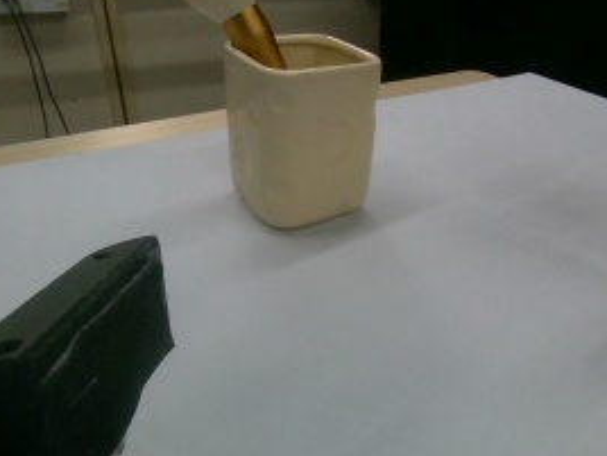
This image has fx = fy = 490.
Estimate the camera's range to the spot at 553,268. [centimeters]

The depth is 30.4 centimeters.

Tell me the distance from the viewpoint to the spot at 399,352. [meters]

0.245 meters from the camera.

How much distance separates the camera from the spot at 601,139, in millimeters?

484 millimeters or so.

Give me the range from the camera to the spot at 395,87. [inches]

Around 26.4 inches.

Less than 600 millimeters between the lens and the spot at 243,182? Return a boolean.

True

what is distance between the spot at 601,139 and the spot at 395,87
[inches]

It comes to 11.0 inches.

